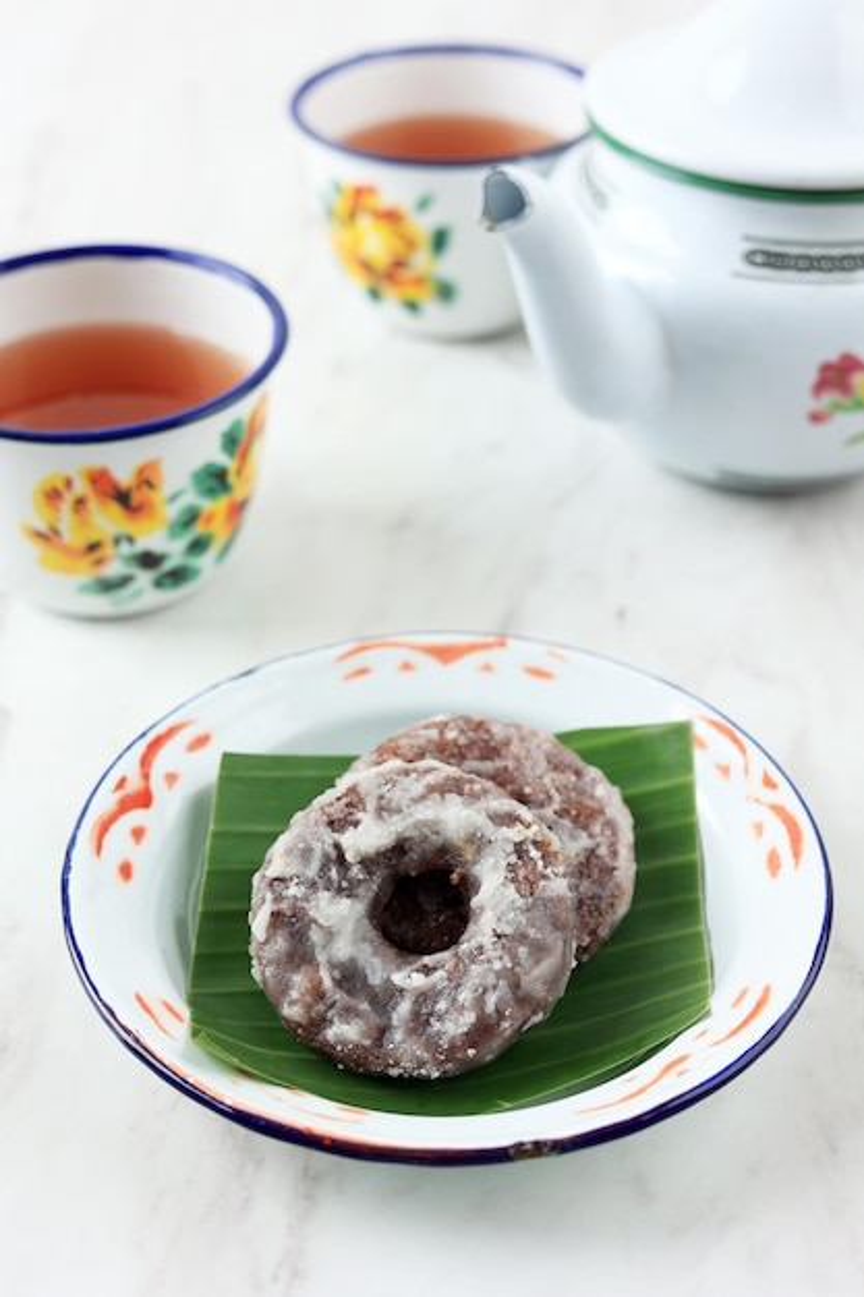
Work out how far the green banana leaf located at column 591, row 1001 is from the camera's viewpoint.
Around 58.7 centimetres.
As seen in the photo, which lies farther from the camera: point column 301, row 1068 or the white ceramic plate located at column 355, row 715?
The white ceramic plate located at column 355, row 715.
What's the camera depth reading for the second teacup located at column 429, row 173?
Around 79.6 centimetres.
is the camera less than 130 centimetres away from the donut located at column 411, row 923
Yes.
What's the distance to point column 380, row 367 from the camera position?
Around 84.7 centimetres.
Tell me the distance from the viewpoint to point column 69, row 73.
Around 105.5 centimetres.
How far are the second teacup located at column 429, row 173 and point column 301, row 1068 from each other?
Around 33.0 centimetres.
